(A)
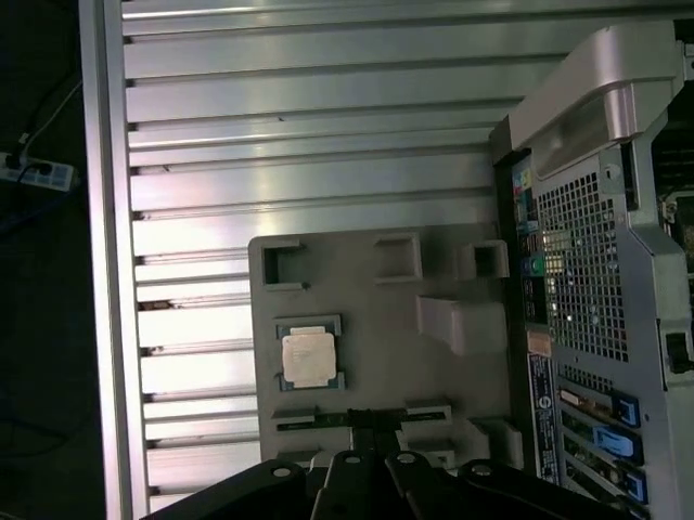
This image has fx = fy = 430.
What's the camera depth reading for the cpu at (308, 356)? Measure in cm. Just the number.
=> 35.1
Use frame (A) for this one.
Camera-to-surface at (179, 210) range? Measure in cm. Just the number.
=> 37.5
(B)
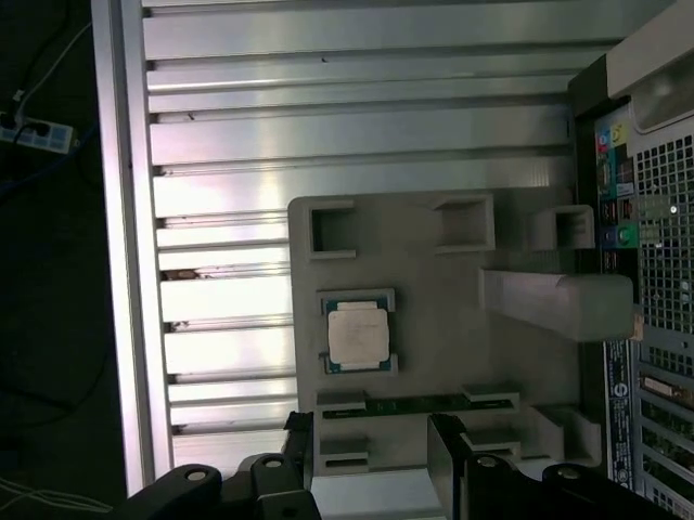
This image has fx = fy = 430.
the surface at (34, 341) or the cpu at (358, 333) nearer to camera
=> cpu at (358, 333)
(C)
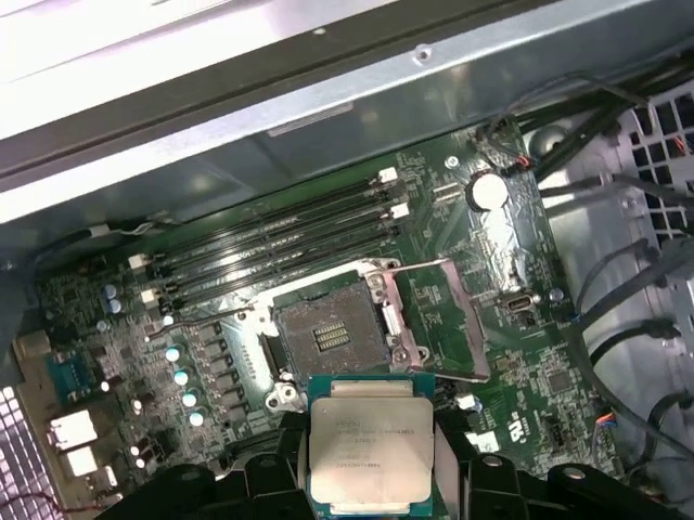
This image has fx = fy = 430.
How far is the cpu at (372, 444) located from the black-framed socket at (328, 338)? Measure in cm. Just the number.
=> 11.5
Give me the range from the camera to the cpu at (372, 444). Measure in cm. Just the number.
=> 14.5
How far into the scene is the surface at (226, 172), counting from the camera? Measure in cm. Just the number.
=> 18.0
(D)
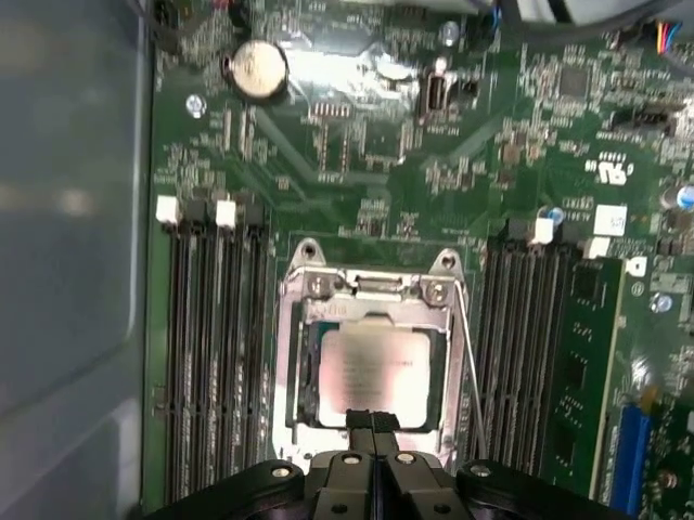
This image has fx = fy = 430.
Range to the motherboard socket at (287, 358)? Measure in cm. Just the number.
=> 17.3
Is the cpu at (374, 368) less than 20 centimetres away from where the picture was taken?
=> yes
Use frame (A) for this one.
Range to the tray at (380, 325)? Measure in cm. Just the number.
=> 36.8
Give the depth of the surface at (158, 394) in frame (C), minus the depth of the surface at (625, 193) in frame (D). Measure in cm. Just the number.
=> 8.6
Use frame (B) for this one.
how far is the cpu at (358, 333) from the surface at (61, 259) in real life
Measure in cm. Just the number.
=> 110.2
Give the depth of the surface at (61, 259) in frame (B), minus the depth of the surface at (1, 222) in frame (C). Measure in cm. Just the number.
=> 100.1
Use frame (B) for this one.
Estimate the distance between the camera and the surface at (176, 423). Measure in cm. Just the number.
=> 32.8
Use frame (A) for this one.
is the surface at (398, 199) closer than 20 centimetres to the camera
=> no
